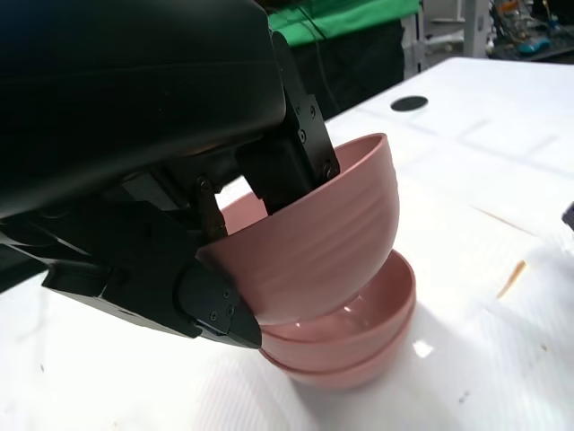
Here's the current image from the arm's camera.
Q: Find the distance between the surface at <191, 96> and the camera.
A: 0.070 meters.
Q: depth from camera for the surface at <479, 234>
A: 0.332 meters.
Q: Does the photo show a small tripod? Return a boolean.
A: False
Q: Point to the held bowl, then give the depth in m. It may not be in the frame, in which case answer 'not visible'.
A: <314, 242>, 0.124 meters
